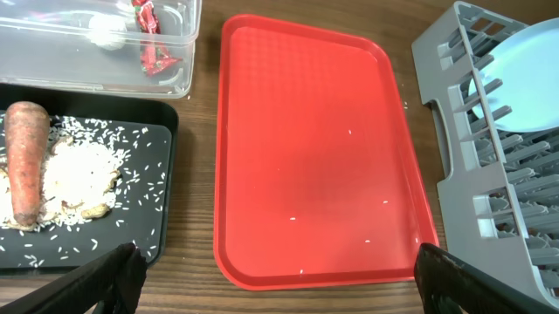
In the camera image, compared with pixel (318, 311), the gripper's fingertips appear higher.
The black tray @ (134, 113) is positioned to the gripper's left.
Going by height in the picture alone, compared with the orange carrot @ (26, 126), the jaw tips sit lower.
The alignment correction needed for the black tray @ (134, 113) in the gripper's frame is 172 millimetres to the left and 28 millimetres down.
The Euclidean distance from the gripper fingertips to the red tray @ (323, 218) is 279 millimetres.
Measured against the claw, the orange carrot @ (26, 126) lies left.
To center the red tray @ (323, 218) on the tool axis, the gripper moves 57 millimetres to the right and 159 millimetres down.
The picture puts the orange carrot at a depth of 283 millimetres.
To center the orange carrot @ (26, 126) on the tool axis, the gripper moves 256 millimetres to the left and 23 millimetres down.
